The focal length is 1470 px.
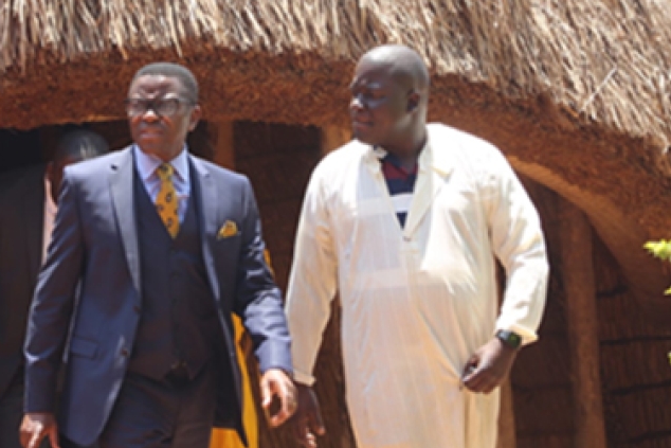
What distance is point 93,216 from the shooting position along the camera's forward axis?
3.71 metres

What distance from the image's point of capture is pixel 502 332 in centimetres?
363

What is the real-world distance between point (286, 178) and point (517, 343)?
315 cm

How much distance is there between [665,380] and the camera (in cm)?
723

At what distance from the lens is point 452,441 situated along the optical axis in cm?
366

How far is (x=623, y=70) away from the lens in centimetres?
582

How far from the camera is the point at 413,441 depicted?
365cm

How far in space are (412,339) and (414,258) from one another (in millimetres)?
200

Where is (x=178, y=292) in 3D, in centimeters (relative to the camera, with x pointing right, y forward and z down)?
(-40, 373, 17)

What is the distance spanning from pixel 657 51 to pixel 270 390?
300cm

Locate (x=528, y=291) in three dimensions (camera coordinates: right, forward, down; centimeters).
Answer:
(47, 365, 17)

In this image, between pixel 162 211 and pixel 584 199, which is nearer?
pixel 162 211

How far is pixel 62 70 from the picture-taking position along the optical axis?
4758 mm

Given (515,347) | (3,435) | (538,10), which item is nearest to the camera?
(515,347)

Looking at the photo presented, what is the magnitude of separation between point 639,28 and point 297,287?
2.63m

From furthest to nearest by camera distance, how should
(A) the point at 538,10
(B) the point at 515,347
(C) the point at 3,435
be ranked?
(A) the point at 538,10
(C) the point at 3,435
(B) the point at 515,347

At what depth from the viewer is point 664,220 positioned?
605 centimetres

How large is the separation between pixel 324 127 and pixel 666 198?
142 cm

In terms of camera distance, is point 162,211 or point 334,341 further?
point 334,341

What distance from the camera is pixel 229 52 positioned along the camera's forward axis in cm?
491

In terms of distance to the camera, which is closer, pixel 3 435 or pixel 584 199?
pixel 3 435

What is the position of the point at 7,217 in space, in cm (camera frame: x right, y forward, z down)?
(-111, 493, -2)

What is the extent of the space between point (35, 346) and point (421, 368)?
0.96 meters
